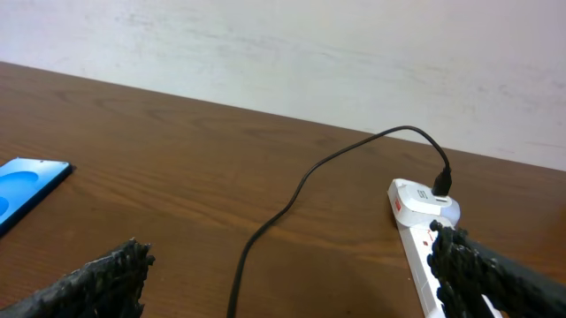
- Euclidean distance to the phone from fingertips: 0.387 m.
